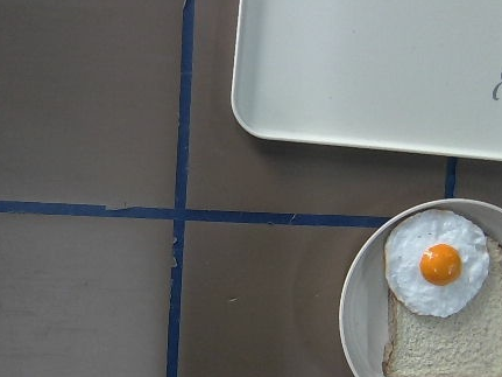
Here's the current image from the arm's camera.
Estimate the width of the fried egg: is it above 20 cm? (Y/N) N.
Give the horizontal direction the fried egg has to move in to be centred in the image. Left.
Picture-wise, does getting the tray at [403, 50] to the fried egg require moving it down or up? Down.
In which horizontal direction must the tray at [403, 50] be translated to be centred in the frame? Left.
